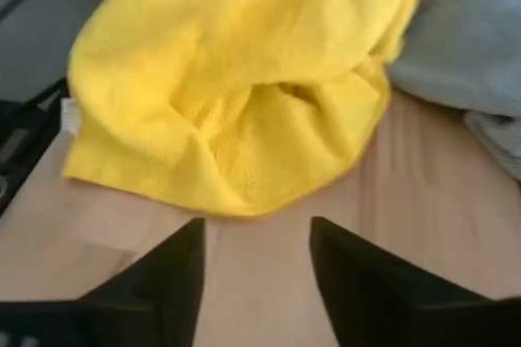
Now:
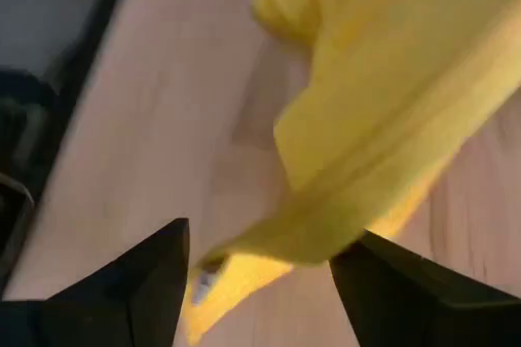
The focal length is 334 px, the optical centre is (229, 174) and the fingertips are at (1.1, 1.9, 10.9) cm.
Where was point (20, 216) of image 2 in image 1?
out of view
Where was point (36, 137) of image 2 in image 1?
[15, 148]
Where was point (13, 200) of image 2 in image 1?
out of view
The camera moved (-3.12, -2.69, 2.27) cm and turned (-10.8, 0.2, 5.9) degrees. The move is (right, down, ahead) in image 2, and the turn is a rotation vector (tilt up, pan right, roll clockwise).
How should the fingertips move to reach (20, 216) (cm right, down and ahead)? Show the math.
Same point in image 1: out of view, so can't triangulate
Depth by eye ≈ 17.3 cm
Right of the camera ≈ -11.0 cm
Down from the camera ≈ 2.2 cm
Offset = (right, down, depth) - fingertips = (-11.0, 2.2, 17.3) - (1.1, 1.9, 10.9) = (-12.1, 0.3, 6.4) cm
Between the fingers? no
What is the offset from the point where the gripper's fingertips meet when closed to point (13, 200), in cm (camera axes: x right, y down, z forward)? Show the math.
Same point in image 1: out of view, so can't triangulate
Depth by eye ≈ 16.8 cm
Right of the camera = (x - centre x) × depth / focal length = (13 - 229) × 16.8 / 334 = -10.9 cm
Down from the camera = (y - centre y) × depth / focal length = (200 - 174) × 16.8 / 334 = 1.3 cm
Offset = (right, down, depth) - fingertips = (-10.9, 1.3, 16.8) - (1.1, 1.9, 10.9) = (-12.0, -0.6, 5.9) cm
Between the fingers? no
